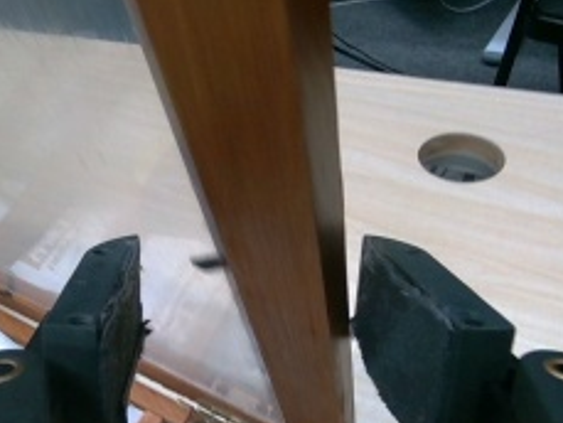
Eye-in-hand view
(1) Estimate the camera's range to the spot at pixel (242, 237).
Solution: 0.083 metres
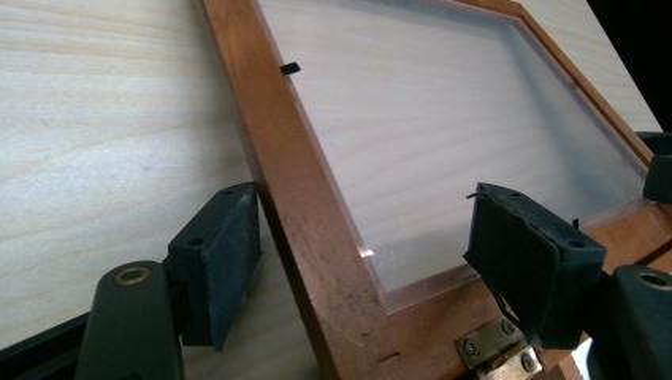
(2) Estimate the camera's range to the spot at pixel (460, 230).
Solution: 0.167 metres
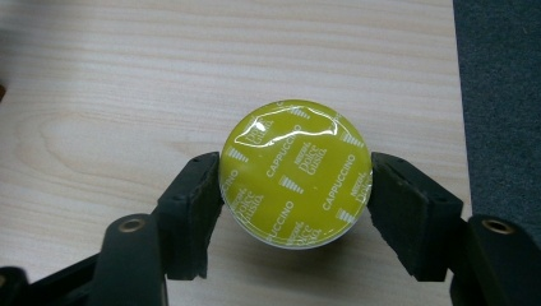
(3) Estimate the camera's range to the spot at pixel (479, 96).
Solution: 1.024 metres
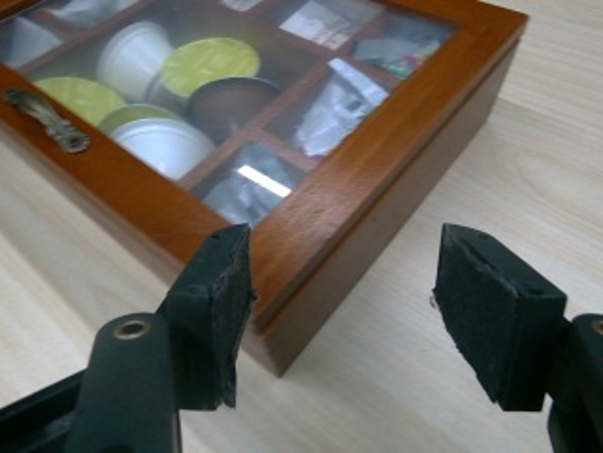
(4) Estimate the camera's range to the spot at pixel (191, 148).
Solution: 0.172 metres
